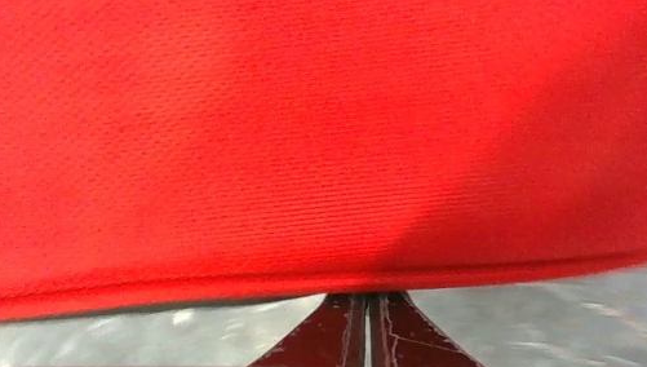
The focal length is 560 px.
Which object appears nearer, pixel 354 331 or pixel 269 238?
pixel 354 331

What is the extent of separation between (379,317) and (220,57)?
63 millimetres

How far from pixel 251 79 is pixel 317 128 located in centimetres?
1.7

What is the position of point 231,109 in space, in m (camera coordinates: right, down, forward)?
(-0.019, -0.016, 0.122)

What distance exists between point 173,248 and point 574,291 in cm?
13.7

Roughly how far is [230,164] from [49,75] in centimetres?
4.3

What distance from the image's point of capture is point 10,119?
12.7 cm

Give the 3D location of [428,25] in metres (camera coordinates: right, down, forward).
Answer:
(0.023, -0.034, 0.122)

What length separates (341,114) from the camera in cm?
12.2

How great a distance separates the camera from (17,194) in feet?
0.421

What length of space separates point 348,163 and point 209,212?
3.2 cm

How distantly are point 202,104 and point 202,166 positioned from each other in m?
0.013

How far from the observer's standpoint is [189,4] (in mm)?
120

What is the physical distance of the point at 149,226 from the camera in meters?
0.125

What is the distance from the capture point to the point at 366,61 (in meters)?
0.121

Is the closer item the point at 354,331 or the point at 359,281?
the point at 354,331

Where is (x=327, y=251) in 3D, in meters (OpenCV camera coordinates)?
(0.001, 0.015, 0.122)

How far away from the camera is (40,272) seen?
12.8 centimetres

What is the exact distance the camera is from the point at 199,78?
4.79 inches

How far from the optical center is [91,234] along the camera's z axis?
12.7 centimetres
